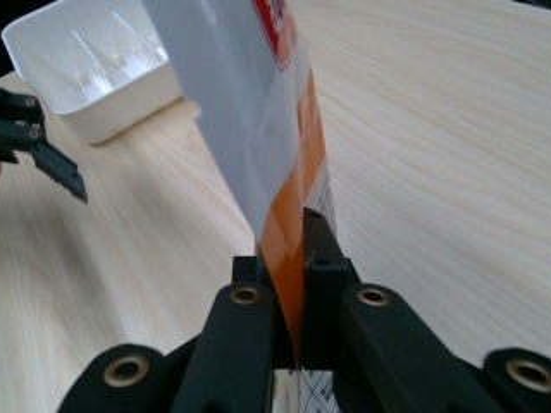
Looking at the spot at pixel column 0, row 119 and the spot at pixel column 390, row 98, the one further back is the spot at pixel column 390, row 98.
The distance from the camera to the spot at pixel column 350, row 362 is 7.2 cm.
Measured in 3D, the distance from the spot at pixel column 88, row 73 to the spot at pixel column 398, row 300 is 48.0 cm.
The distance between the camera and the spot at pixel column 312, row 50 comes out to 40.9 cm.
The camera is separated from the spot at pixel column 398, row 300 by 7.1 cm.
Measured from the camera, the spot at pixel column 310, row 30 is 43.4 cm away.
